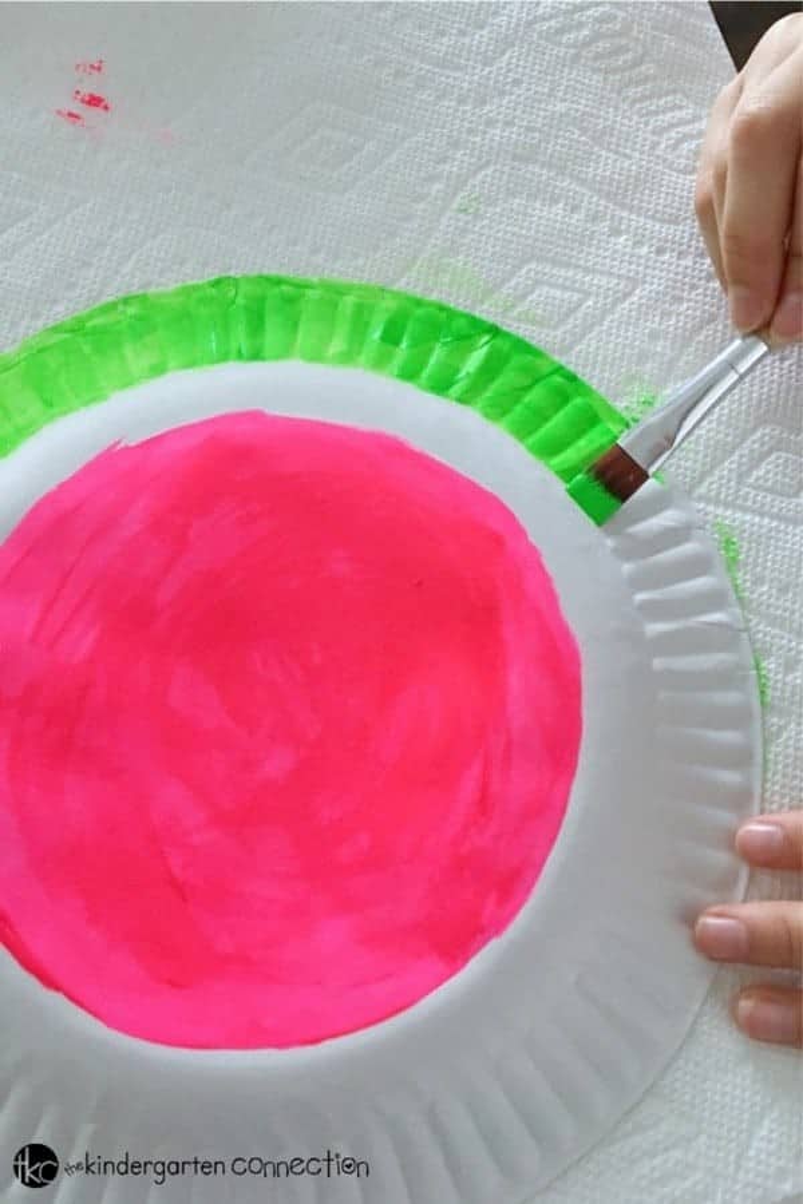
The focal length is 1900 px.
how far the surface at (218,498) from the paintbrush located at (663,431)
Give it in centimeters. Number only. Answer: 10.6
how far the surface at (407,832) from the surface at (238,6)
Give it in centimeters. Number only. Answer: 23.5
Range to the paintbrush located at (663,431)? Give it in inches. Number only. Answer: 17.7
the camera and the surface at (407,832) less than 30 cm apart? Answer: no
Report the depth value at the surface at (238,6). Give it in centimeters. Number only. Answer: 51.0
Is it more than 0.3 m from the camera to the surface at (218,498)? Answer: yes
